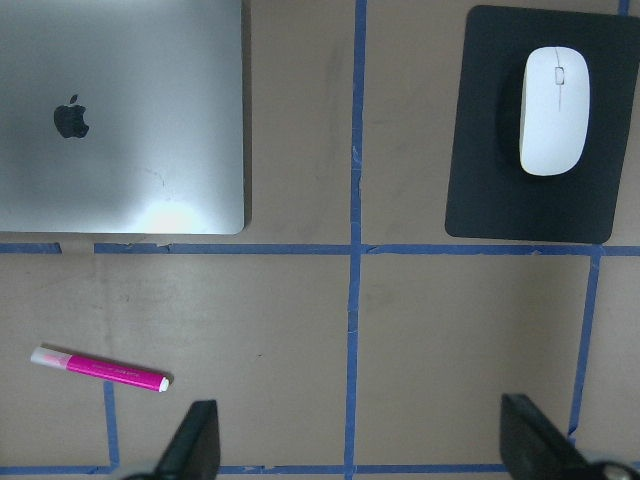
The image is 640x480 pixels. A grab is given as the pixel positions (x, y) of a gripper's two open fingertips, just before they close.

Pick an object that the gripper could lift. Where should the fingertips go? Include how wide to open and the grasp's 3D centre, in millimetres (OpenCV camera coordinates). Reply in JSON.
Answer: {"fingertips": [[502, 87], [592, 111]], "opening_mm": 88, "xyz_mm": [202, -125, 420]}

